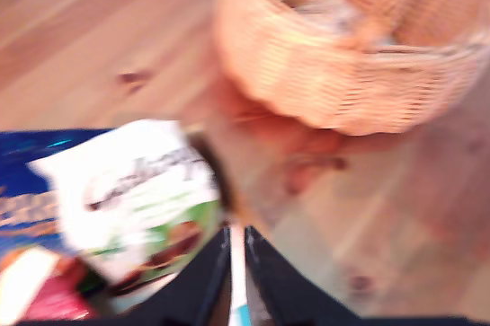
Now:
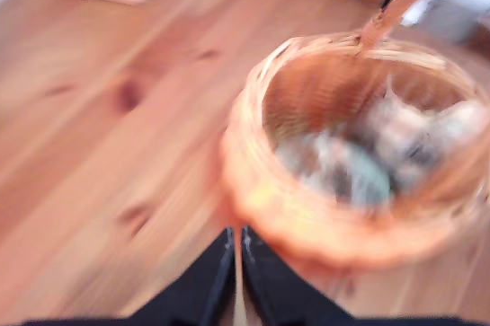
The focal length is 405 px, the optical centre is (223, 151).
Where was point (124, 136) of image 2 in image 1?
[133, 13]
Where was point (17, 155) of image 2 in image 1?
[32, 19]
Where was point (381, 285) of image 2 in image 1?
[373, 163]
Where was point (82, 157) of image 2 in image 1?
[91, 26]
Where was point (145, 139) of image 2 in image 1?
[153, 17]
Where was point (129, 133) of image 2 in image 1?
[138, 11]
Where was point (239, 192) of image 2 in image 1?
[226, 27]
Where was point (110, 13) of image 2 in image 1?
out of view
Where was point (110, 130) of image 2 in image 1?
[121, 7]
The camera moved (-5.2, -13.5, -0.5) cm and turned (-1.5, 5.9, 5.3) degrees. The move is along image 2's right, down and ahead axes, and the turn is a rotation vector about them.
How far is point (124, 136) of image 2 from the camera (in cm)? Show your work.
In image 1: (133, 13)
Lens distortion: small
Corrected for the turn = (133, 13) rotated by (1.5, -5.9, -5.3) degrees = (73, 8)
Parallax in y = 8 - 136 = -128 px
Pixels from centre = 8 - 151 = -143 px
Depth = (focal length * move down - pixels from centre * move ahead) / parallax = (405 * (-13.5) - (-143) * (-0.5)) / (-128) = (-5467.5 - 71.5) / (-128) = -5539 / (-128) = 43.3 cm
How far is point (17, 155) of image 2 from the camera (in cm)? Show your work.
In image 1: (32, 19)
Lens distortion: small
Corrected for the turn = (32, 19) rotated by (1.5, -5.9, -5.3) degrees = (-37, 21)
Parallax in y = 21 - 155 = -134 px
Pixels from centre = 21 - 151 = -130 px
Depth = (focal length * move down - pixels from centre * move ahead) / parallax = (405 * (-13.5) - (-130) * (-0.5)) / (-134) = (-5467.5 - 65) / (-134) = -5532.5 / (-134) = 41.3 cm
